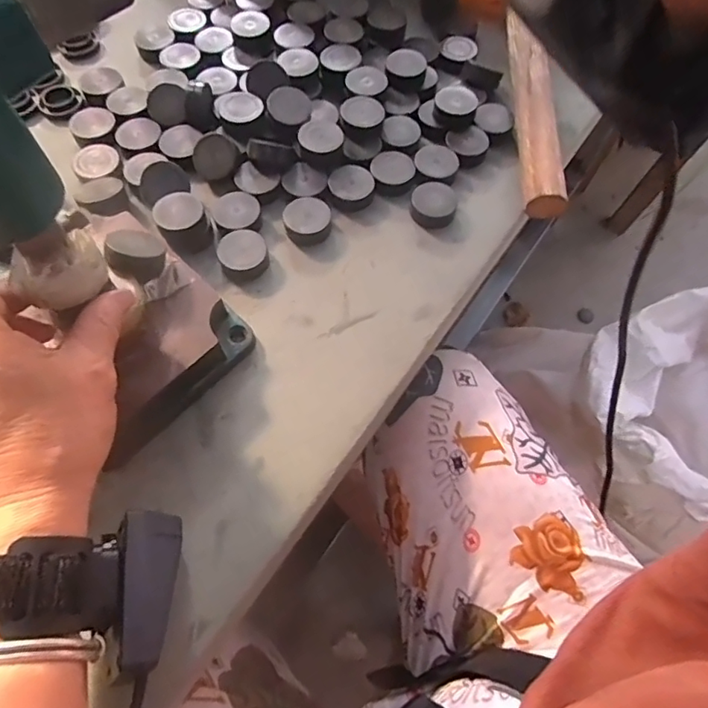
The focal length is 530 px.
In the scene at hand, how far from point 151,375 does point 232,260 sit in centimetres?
9.8

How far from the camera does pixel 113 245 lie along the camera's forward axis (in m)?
0.30

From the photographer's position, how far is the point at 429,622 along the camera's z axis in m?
0.37

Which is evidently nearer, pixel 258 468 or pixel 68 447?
pixel 68 447

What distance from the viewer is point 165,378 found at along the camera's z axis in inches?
11.39

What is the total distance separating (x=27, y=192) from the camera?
0.692ft

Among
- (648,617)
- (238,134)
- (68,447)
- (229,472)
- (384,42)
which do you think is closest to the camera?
(68,447)

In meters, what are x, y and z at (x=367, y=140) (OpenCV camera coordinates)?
(0.010, -0.163, 0.403)

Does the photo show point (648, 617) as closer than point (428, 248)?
Yes

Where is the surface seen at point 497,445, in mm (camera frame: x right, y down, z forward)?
(96, 61, 353)

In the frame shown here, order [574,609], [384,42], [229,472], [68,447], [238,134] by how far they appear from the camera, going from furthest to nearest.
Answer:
[384,42], [238,134], [574,609], [229,472], [68,447]

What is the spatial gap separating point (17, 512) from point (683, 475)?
0.55 metres

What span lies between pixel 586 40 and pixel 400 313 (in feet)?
0.72

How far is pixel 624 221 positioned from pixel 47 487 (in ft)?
4.53

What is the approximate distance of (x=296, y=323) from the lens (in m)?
0.34

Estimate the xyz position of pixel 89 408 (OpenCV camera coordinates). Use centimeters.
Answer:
(-11.9, 2.5, 23.6)

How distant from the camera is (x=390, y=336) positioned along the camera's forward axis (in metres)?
0.34

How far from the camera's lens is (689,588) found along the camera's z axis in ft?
0.75

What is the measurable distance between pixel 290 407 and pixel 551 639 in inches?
8.57

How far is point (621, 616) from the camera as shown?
258mm

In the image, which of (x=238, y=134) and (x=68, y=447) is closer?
(x=68, y=447)

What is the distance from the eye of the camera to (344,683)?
0.85 meters
